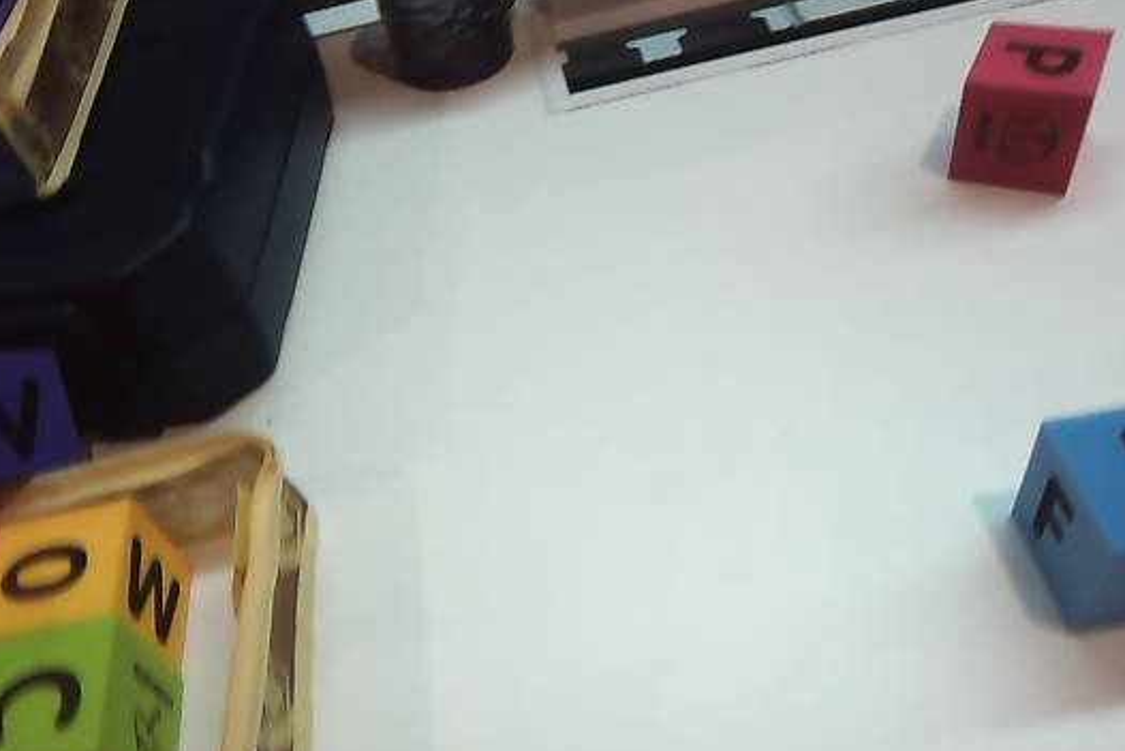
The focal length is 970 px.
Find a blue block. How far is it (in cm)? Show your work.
Location: (1104, 512)
Opposite edges: (1104, 411), (1104, 623)
Apparent size = 623 − 411 = 212 px
True size ≈ 6.4 cm
Depth = focal length × true size / apparent size = 970 × 6.4 / 212 = 29.3 cm
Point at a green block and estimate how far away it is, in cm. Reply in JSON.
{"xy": [69, 707], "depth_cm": 29.5}
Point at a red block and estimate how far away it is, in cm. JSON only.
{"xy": [1034, 80], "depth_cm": 40.0}
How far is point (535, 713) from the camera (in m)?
0.320
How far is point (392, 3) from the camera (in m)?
0.546
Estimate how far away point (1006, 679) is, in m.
0.298
